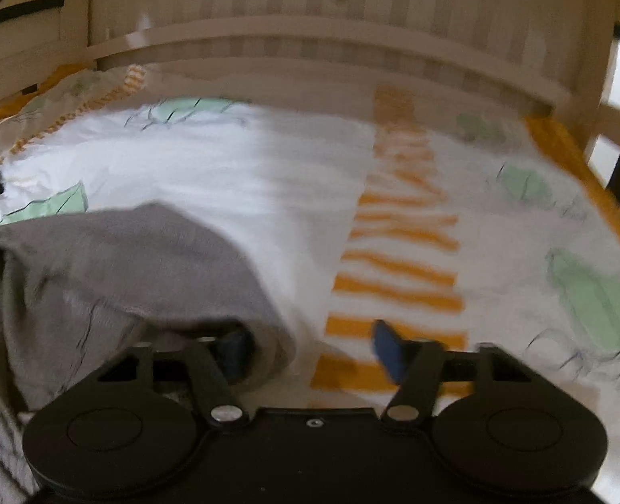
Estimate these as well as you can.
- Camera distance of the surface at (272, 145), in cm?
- 37 cm
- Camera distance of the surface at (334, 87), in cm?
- 64 cm
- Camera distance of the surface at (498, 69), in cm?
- 59 cm
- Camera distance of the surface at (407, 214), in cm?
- 27 cm
